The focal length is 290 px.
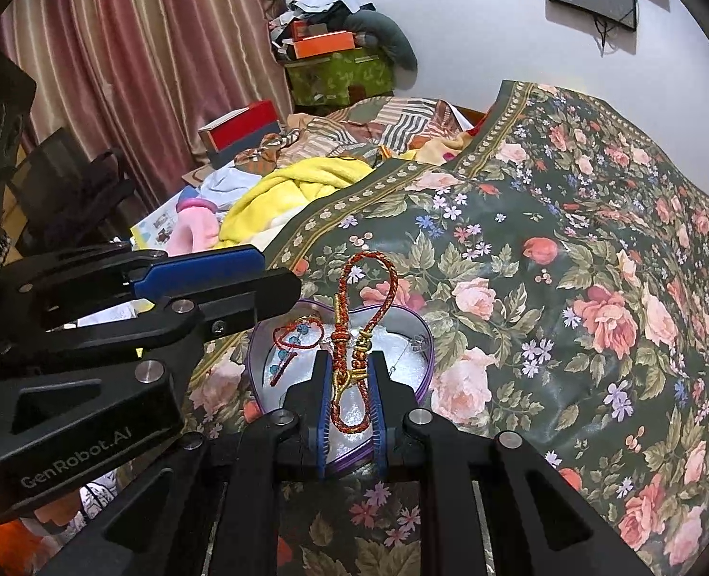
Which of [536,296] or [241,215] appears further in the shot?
[241,215]

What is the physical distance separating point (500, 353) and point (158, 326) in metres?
0.183

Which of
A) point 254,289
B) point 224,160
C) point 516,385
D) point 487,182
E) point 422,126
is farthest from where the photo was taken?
point 224,160

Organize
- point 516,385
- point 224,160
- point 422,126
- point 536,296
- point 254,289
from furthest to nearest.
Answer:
point 224,160, point 422,126, point 536,296, point 516,385, point 254,289

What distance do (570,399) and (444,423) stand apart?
5.25 inches

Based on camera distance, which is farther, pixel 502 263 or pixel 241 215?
pixel 241 215

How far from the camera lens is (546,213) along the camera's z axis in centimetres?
22.0

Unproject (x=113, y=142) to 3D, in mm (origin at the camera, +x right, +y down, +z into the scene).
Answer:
(-1214, -744, 969)

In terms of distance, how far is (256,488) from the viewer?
5.1cm

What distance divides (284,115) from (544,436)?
1812 mm

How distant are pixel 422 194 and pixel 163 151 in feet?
5.001

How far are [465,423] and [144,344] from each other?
15.9 centimetres

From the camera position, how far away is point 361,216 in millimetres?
253

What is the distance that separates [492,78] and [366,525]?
5.261 feet

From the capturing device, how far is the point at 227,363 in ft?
0.720

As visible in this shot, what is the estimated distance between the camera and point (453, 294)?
0.203 meters

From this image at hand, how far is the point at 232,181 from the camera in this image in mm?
629

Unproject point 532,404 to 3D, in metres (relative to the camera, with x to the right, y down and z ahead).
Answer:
(0.111, 0.072, 0.148)

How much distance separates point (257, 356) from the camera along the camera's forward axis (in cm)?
15.6

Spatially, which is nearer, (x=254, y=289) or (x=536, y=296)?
(x=254, y=289)

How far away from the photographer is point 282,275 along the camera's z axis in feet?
0.339

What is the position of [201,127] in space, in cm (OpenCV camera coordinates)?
(-82.8, -88.0, 126.8)

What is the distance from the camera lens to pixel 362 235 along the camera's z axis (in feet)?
0.774
